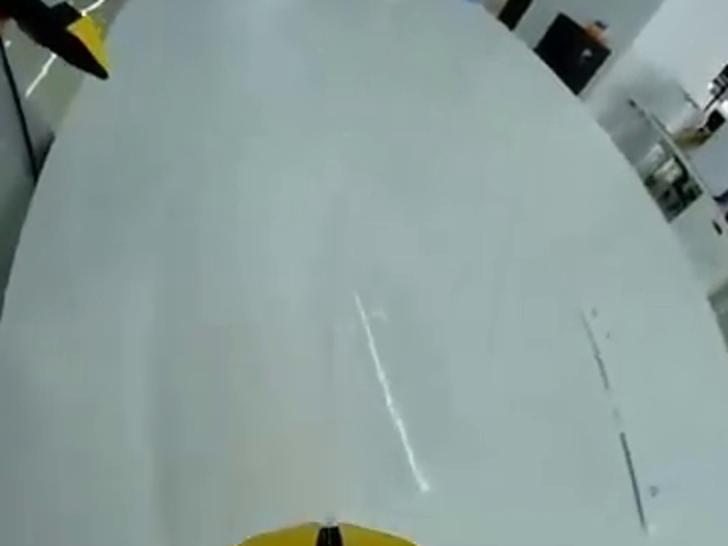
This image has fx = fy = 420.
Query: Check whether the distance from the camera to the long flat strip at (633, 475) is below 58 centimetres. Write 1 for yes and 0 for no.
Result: 1
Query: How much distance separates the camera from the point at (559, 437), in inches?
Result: Somewhere near 13.7 inches.
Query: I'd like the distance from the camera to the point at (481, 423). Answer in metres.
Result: It's about 0.323 metres away.
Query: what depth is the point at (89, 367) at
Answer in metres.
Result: Maybe 0.227 metres.
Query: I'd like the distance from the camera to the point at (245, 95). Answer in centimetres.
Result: Looks like 45.1 centimetres.
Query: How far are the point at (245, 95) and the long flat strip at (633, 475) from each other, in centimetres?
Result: About 61.8 centimetres apart.
